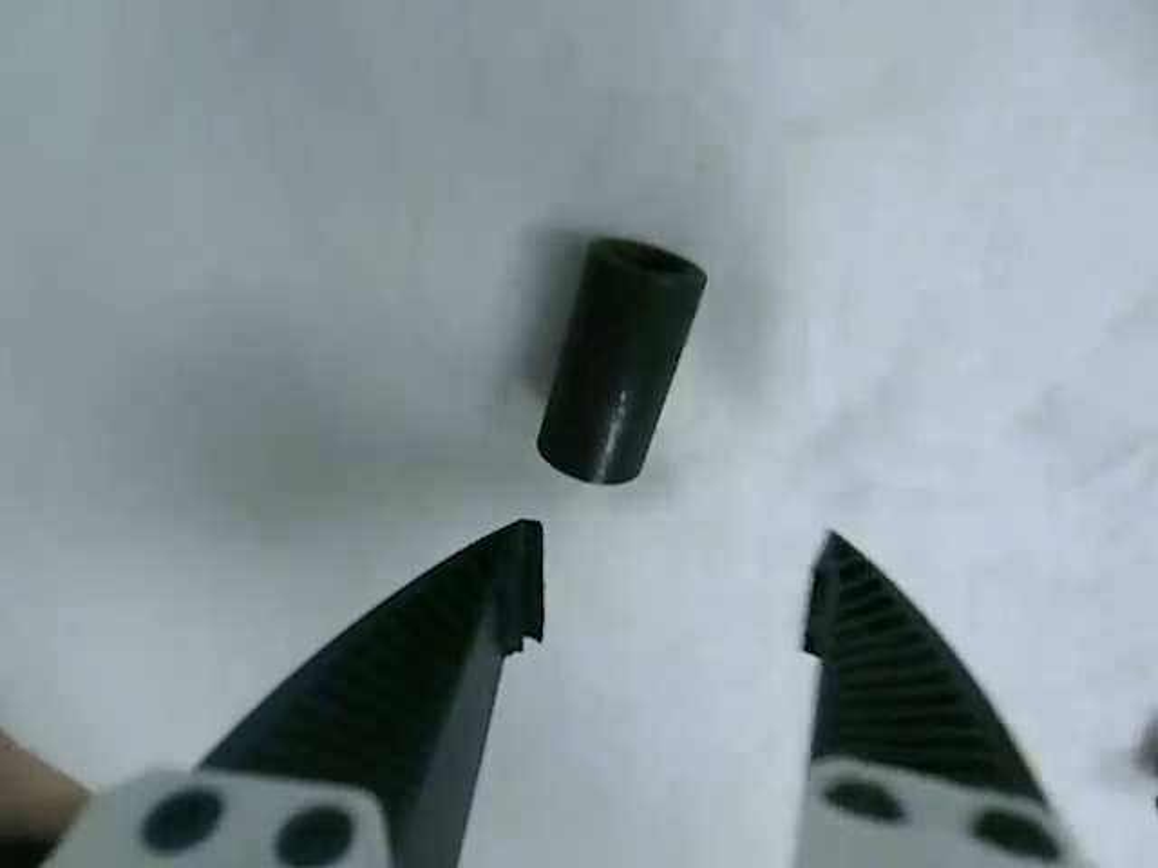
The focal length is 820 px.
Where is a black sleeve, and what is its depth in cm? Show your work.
Location: (621, 360)
Opposite edges: (576, 477), (653, 245)
Size in pixels = sqrt((653 - 576)^2 + (477 - 245)^2) = 244 px
Physical size: about 4.2 cm
Distance = focal length * physical size / size in pixels = 820 * 4.2 / 244 = 14.1 cm
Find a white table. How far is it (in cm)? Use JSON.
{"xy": [219, 217], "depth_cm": 14.2}
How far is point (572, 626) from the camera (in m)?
0.181
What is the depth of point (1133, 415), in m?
0.150
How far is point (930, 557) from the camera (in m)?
0.167
